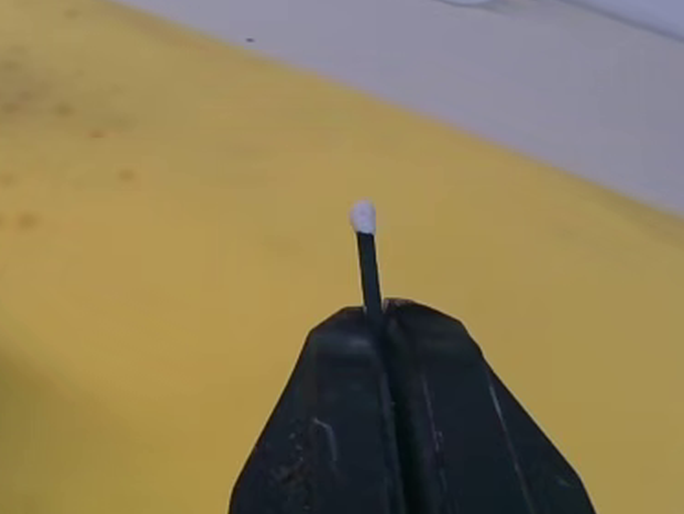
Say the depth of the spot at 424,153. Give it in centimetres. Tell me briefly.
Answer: Close to 32.7 centimetres.
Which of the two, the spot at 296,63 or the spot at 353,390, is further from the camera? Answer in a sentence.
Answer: That's the spot at 296,63.
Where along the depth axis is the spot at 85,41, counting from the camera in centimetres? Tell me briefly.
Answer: 33.8 centimetres.
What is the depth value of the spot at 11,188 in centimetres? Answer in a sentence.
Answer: The depth is 25.3 centimetres.
